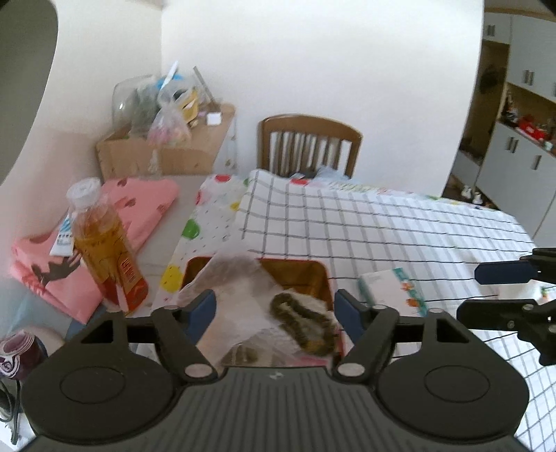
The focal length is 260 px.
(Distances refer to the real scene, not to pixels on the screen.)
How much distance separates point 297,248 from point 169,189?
29.8cm

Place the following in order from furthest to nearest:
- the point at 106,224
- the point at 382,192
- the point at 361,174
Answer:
the point at 361,174 → the point at 382,192 → the point at 106,224

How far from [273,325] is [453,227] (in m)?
0.54

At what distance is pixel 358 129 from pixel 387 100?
0.727 feet

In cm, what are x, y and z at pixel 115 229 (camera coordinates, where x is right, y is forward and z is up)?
(-18.7, 26.2, 0.2)

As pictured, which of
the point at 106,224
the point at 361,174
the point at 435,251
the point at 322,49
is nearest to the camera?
the point at 106,224

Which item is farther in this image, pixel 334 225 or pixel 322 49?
pixel 322 49

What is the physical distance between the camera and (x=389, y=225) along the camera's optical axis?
528mm

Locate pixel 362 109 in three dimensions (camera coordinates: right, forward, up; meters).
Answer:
(0.427, 1.128, 0.599)

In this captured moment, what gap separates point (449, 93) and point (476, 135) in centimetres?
197.2

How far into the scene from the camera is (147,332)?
85mm

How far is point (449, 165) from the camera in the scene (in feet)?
4.30

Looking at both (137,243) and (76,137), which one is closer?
(137,243)

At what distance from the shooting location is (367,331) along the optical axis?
0.08m

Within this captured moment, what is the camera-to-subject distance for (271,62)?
3.240 ft

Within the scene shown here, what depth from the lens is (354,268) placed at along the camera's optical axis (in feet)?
1.40

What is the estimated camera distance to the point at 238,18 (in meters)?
0.85

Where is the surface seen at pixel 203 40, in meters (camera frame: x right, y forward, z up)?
(-0.322, 0.898, 0.848)

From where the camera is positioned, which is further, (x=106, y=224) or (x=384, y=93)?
(x=384, y=93)

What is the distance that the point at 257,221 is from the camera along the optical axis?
49.5 cm

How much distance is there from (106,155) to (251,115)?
0.74 metres

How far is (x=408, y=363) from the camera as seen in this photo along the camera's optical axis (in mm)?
58

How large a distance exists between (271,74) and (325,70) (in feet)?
0.81
